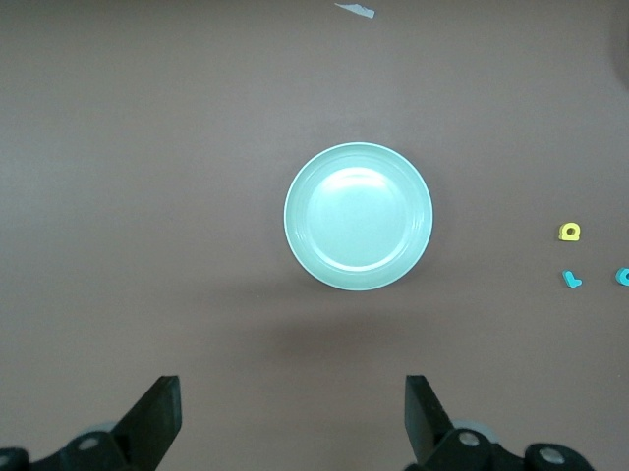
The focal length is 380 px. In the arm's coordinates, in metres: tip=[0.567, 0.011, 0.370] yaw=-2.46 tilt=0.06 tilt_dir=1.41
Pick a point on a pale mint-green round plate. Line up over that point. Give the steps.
Pale mint-green round plate: pixel (359, 205)
Where the gripper would land: (323, 249)
Error right in the picture ≈ 0.051 m
Error up in the picture ≈ 0.061 m
Picture right, in the arm's axes = (cos(yaw), sin(yaw)) = (cos(-2.46), sin(-2.46)) = (-0.777, -0.630)
Picture up, in the arm's axes = (-sin(yaw), cos(yaw)) = (0.630, -0.777)
Move = error right * picture right + error up * picture up = 0.051 * (-0.777, -0.630) + 0.061 * (0.630, -0.777) = (-0.001, -0.080) m
New position = tip + move = (0.567, 0.011) + (-0.001, -0.080) = (0.566, -0.069) m
Distance to move = sqrt((-0.001)^2 + (-0.080)^2) = 0.080 m
Lined up to begin with (within 0.02 m)? 0.080 >= 0.02, so no
